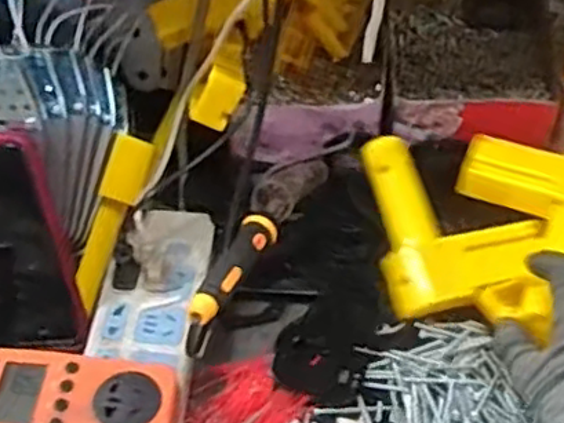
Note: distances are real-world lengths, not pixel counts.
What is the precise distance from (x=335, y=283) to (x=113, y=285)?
0.548ft

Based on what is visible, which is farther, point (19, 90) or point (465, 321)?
point (465, 321)

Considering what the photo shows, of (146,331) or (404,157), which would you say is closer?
(146,331)

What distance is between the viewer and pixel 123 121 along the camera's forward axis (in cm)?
65.6

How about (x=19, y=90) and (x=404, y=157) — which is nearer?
(x=19, y=90)

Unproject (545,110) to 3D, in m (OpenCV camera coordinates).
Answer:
(0.209, -0.078, 0.639)

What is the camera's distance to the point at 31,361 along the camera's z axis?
0.505 meters

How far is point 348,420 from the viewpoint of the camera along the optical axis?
53.1 cm

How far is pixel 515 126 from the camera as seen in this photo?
0.642 m

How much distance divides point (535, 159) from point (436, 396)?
0.189 meters

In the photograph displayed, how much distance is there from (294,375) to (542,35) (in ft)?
1.325

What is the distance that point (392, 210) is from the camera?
1.978 feet

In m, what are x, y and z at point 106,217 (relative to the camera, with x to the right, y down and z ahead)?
(-0.132, 0.005, 0.588)

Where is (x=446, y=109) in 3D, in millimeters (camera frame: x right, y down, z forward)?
(130, -79, 640)

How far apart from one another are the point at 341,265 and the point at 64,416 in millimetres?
233

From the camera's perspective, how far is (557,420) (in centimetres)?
43.4

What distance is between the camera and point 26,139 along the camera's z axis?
51.8 cm

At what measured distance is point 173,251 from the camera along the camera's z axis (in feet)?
2.013

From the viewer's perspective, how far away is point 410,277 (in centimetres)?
57.7

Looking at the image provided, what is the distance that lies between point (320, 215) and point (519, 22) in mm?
290

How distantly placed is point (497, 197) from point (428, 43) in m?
0.209
